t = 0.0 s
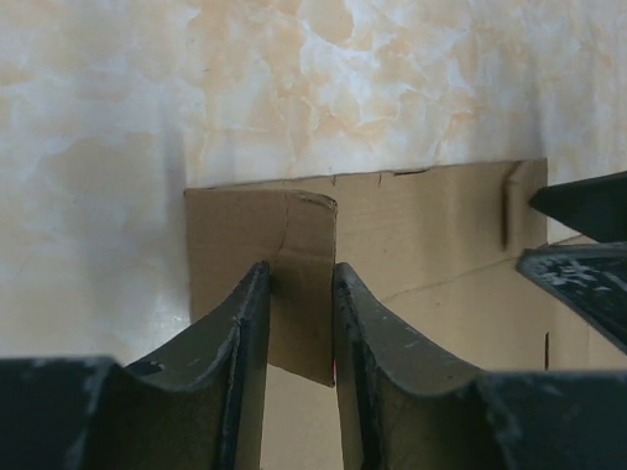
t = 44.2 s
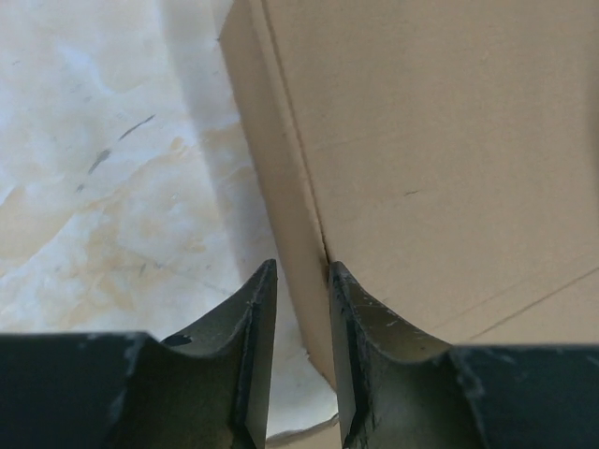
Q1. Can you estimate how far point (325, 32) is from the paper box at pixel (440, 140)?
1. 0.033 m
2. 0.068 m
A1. 2.

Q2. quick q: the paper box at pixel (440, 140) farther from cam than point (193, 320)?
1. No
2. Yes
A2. 1.

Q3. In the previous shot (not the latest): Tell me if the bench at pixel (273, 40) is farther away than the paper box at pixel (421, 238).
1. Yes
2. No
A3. 2.

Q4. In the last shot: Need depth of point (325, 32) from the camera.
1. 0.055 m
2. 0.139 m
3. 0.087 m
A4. 2.

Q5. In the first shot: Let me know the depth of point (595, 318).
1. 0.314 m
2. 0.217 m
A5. 2.

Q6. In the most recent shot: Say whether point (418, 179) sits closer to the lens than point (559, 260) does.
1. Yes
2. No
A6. 1.

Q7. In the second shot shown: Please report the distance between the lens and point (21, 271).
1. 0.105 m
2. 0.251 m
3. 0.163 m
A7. 3.

